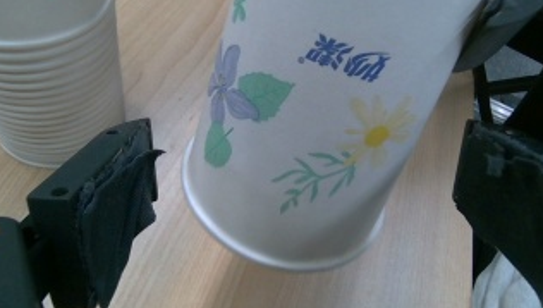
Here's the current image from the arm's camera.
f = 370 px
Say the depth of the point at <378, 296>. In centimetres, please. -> 22 cm
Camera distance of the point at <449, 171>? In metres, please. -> 0.28 m
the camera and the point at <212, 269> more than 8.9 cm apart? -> yes
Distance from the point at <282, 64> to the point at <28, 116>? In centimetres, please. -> 14 cm
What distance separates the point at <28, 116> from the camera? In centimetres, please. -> 17 cm
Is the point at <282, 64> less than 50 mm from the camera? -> no
